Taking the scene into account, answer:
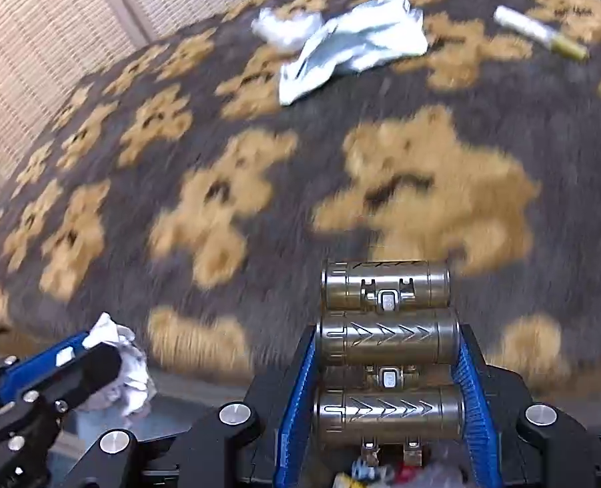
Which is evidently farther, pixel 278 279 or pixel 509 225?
pixel 278 279

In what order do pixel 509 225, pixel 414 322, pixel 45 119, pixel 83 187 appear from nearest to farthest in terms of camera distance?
pixel 414 322 < pixel 509 225 < pixel 83 187 < pixel 45 119

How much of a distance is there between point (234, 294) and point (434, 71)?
0.210 meters

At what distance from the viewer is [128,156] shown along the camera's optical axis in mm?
391

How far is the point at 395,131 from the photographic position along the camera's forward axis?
0.250 meters

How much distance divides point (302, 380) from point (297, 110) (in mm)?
257

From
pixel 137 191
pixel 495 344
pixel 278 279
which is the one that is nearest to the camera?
pixel 495 344

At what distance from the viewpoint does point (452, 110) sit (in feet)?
0.792

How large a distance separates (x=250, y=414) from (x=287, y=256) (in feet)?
0.505

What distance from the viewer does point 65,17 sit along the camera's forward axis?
674 mm

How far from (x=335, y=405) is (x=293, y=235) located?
0.466 feet

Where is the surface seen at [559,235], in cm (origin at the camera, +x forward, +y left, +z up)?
(16.4, -12.0, 0.4)

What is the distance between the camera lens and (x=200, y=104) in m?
0.389

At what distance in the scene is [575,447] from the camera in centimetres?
5.4

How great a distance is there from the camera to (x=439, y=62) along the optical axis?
0.914 feet

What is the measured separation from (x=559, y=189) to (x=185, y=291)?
0.724 ft

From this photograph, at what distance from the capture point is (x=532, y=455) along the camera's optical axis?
2.30 inches

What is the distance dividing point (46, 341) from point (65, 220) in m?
0.134

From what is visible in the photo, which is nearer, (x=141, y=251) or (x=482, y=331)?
(x=482, y=331)

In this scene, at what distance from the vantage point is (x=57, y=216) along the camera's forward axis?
0.397 m

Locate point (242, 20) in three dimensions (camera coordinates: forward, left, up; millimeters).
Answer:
(515, 94, 311)

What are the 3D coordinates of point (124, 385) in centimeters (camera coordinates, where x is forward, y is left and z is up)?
(17.5, 8.6, -6.5)

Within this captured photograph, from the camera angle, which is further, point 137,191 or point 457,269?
point 137,191
